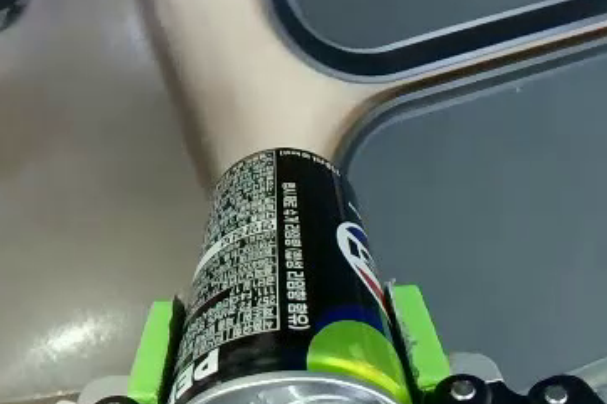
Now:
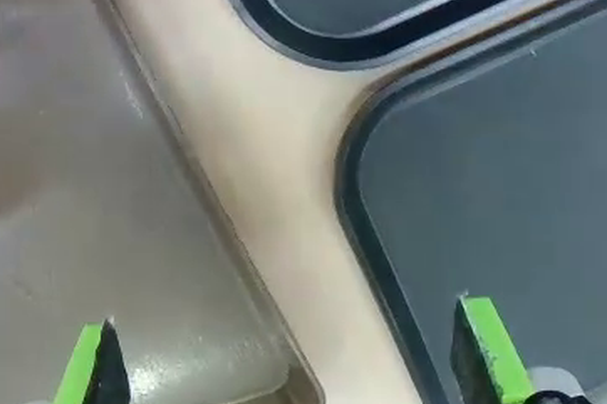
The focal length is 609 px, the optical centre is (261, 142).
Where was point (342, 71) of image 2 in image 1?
[350, 82]
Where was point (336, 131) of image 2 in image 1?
[336, 135]
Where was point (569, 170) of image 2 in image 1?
[532, 194]
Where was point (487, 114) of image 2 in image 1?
[470, 137]
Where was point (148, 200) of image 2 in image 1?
[154, 176]
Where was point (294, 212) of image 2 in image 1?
hidden
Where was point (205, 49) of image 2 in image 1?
[230, 45]
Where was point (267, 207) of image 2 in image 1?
hidden
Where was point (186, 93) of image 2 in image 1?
[206, 82]
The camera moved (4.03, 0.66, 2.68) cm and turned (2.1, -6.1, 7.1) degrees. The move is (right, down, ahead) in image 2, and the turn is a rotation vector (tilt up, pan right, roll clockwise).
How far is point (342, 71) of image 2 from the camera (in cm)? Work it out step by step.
In image 1: (350, 82)
Lens distortion: small
Corrected for the turn = (350, 82) rotated by (-2.1, 6.1, -7.1) degrees = (410, 89)
Disparity in x = 410 - 342 = 68 px
Pixels from centre = 410 - 261 = 149 px
Depth = (focal length * move right - pixels from centre * move ahead) / disparity = (609 * 4.03 - 149 * 2.68) / 68 = (2454.27 - 399.32) / 68 = 2054.95 / 68 = 30.2 cm
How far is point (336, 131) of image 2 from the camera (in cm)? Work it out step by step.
In image 1: (336, 135)
Lens distortion: small
Corrected for the turn = (336, 135) rotated by (-2.1, 6.1, -7.1) degrees = (403, 144)
Disparity in x = 403 - 336 = 67 px
Pixels from centre = 403 - 261 = 142 px
Depth = (focal length * move right - pixels from centre * move ahead) / disparity = (609 * 4.03 - 142 * 2.68) / 67 = (2454.27 - 380.56) / 67 = 2073.71 / 67 = 31.0 cm
